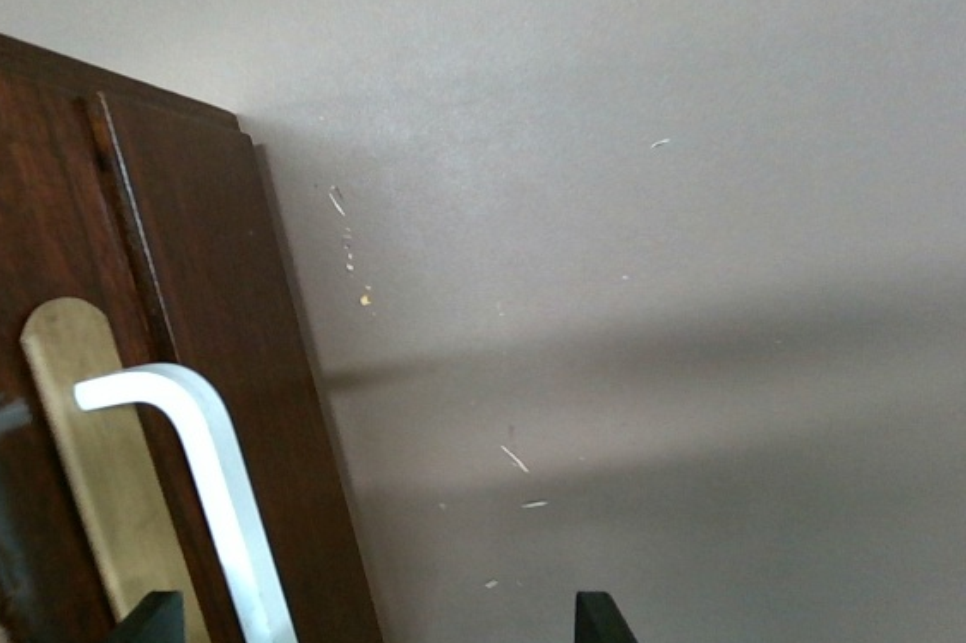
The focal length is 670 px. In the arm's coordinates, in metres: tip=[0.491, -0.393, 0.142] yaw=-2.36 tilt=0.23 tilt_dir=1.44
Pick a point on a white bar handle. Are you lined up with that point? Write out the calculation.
White bar handle: at (170, 388)
Where the gripper would land: (460, 417)
Error right in the picture ~ -0.051 m
Error up in the picture ~ 0.055 m
Picture right, in the arm's axes = (cos(yaw), sin(yaw)) = (cos(-2.36), sin(-2.36)) = (-0.710, -0.704)
Picture up, in the arm's axes = (-sin(yaw), cos(yaw)) = (0.704, -0.710)
Move = error right * picture right + error up * picture up = -0.051 * (-0.710, -0.704) + 0.055 * (0.704, -0.710) = (0.075, -0.003) m
Goal = tip + move = (0.491, -0.393) + (0.075, -0.003) = (0.566, -0.396) m
Length of the move = sqrt(0.075**2 + (-0.003)**2) = 0.075 m
Lined up (within 0.02 m)? 0.075 >= 0.02, so no
